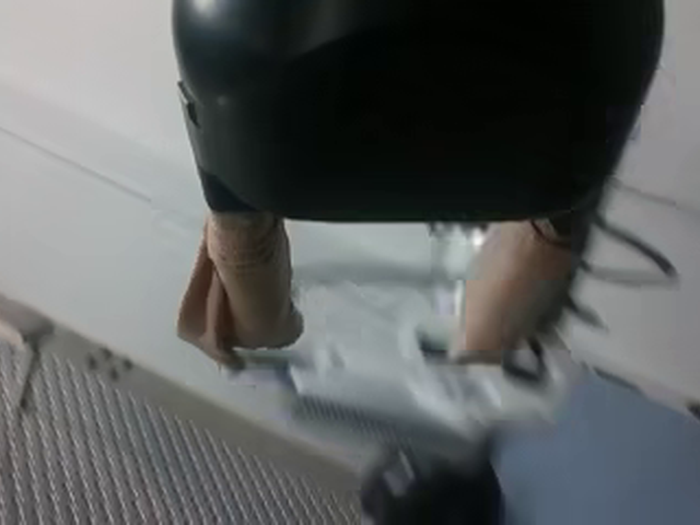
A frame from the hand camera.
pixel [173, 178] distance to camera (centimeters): 139
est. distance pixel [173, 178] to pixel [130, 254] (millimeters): 331
